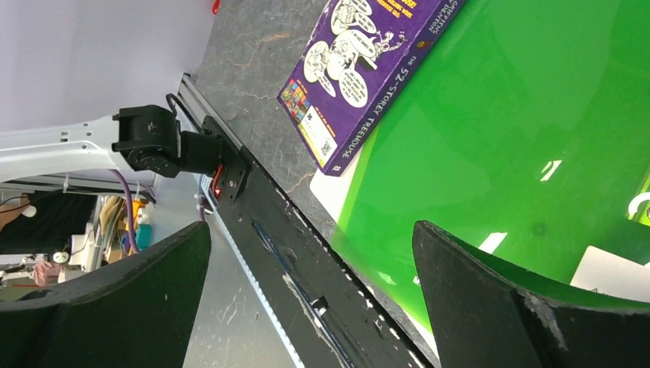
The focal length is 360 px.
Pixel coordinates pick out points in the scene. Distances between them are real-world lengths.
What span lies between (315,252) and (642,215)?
0.268 m

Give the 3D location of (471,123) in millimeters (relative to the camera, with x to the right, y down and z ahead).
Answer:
(100, -42, 247)

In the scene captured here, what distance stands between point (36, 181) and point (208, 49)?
445 mm

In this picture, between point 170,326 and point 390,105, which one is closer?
point 170,326

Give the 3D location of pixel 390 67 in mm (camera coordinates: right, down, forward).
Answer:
(53, -93, 287)

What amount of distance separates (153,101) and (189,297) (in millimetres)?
758

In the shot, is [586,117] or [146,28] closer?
[586,117]

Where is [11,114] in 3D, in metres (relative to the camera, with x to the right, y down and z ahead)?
(-0.579, -0.129, 0.635)

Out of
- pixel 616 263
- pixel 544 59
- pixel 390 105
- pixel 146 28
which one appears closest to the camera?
pixel 616 263

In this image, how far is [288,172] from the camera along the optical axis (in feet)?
1.415

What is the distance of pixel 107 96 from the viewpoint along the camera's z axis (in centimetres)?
71.1

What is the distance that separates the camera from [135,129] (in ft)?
1.514

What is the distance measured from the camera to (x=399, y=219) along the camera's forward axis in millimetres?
285

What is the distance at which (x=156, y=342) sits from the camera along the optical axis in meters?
0.096

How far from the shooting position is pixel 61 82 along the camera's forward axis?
0.654m

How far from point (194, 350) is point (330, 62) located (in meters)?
0.504

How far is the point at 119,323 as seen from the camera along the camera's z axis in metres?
0.078

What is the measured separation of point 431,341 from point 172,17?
29.19 inches

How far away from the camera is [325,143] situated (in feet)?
1.126

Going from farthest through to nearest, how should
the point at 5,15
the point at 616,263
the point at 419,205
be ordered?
the point at 5,15
the point at 419,205
the point at 616,263

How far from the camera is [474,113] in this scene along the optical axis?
247mm

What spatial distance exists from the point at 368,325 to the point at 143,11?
69.7cm

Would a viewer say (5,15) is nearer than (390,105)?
No
